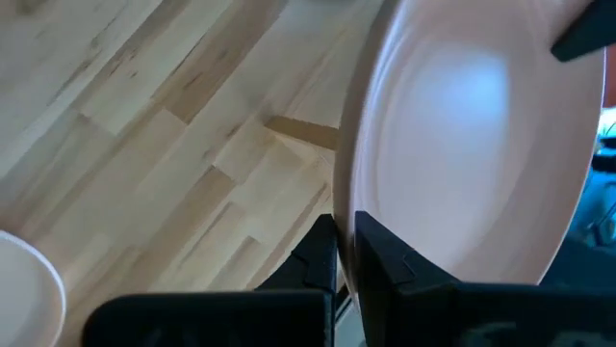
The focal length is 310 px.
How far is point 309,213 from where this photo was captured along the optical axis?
424 mm

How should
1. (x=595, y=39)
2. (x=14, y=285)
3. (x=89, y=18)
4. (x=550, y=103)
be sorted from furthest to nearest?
(x=14, y=285) → (x=89, y=18) → (x=550, y=103) → (x=595, y=39)

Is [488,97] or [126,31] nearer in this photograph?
[488,97]

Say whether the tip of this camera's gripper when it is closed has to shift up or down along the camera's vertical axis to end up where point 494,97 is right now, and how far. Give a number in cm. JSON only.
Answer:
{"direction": "up", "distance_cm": 5.7}

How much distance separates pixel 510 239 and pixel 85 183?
0.354 metres

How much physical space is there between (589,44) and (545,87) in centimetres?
2.7

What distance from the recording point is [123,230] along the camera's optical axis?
1.054 feet

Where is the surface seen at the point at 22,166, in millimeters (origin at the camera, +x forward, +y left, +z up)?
(271, 256, 6)

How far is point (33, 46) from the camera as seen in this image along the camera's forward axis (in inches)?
10.06

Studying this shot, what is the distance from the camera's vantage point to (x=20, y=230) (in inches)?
11.08

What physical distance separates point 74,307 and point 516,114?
0.424m

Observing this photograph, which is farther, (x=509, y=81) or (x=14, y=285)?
(x=14, y=285)

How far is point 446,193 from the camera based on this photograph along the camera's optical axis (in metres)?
0.146

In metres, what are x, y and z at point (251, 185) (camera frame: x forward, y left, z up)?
(0.375, 0.075, -0.014)

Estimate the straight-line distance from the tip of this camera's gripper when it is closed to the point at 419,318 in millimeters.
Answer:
60

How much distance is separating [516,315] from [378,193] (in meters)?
0.088

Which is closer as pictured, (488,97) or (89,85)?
(488,97)

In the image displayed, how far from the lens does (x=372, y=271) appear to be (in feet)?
0.240

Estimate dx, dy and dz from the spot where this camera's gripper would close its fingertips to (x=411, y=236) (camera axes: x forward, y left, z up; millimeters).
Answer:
(30, -33, -10)

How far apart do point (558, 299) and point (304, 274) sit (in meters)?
0.042

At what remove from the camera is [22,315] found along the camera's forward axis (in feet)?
0.978

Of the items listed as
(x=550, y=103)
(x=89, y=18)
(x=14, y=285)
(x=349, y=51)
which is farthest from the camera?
(x=349, y=51)

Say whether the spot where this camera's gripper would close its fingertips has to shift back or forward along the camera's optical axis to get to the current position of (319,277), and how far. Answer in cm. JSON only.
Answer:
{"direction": "back", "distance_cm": 4.6}

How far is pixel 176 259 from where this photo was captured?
0.355 m

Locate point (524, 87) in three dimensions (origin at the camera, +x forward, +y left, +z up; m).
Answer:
(0.170, -0.116, 0.048)

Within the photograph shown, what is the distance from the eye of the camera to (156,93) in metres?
0.305

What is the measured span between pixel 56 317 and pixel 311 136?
316 mm
